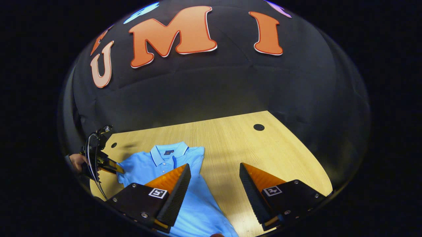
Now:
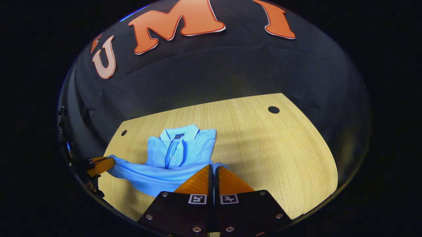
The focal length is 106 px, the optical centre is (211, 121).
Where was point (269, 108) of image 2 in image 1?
[255, 125]
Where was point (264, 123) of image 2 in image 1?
[250, 140]
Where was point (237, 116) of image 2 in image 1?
[224, 134]
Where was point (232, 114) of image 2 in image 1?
[220, 132]
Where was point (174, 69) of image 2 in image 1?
[166, 87]
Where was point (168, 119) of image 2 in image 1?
[158, 135]
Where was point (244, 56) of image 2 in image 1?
[232, 76]
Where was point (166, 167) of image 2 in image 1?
hidden
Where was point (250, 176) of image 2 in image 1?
[238, 189]
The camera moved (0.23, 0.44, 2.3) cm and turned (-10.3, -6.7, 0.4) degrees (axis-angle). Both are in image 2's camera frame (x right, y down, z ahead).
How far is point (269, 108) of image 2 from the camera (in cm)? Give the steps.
Match in image 1: (255, 125)
Lens distortion: too large to triangulate
Depth by eye ≈ 41.2 cm
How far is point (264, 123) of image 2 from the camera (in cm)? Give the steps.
Match in image 1: (250, 140)
Lens distortion: too large to triangulate
Depth by eye ≈ 35.6 cm
